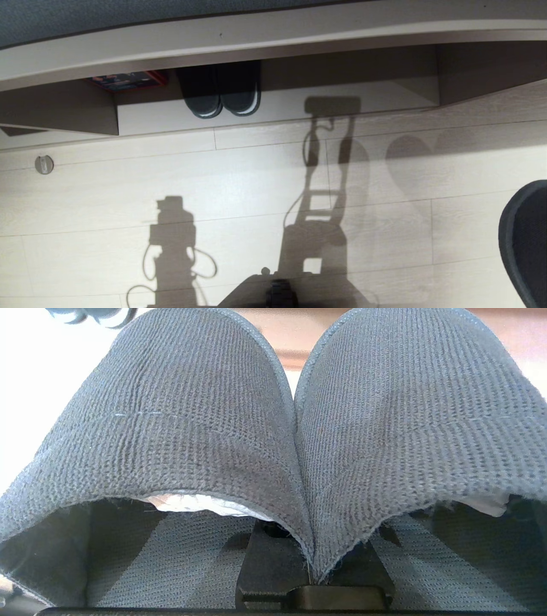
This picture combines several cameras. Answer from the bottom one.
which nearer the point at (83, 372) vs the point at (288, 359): The point at (288, 359).
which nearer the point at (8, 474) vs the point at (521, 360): The point at (521, 360).
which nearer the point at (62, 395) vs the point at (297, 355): The point at (297, 355).
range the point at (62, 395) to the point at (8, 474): 212 millimetres.
